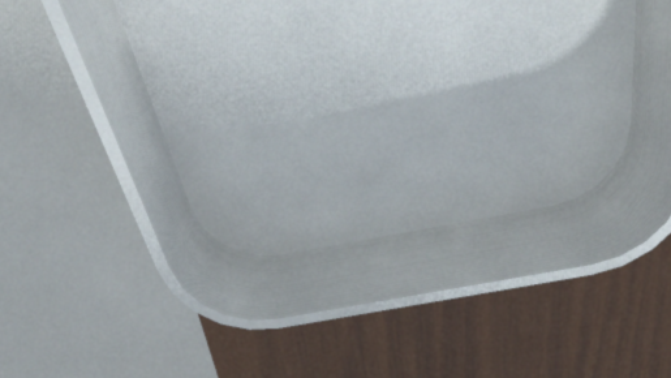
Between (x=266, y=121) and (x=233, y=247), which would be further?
(x=233, y=247)

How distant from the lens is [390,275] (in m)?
0.24

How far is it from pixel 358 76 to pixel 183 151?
78mm

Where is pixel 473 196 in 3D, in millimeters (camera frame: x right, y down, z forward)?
(59, 3, 256)

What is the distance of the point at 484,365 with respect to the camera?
12.16 inches

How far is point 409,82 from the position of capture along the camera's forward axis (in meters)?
0.23

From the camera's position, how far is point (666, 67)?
0.675 ft

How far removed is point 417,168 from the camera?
0.816 feet

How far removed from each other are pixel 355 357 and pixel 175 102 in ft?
0.52

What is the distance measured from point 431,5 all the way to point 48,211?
0.18 meters

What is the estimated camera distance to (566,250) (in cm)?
23.2

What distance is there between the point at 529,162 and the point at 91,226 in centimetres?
19.2

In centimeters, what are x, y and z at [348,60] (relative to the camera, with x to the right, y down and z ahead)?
(0.5, -4.9, 22.6)

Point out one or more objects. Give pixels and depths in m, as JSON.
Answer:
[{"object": "tray", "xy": [390, 116], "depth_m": 0.237}]

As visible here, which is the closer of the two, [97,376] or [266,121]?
[266,121]

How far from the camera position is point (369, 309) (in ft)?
0.75

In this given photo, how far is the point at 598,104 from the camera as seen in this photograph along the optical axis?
0.24m
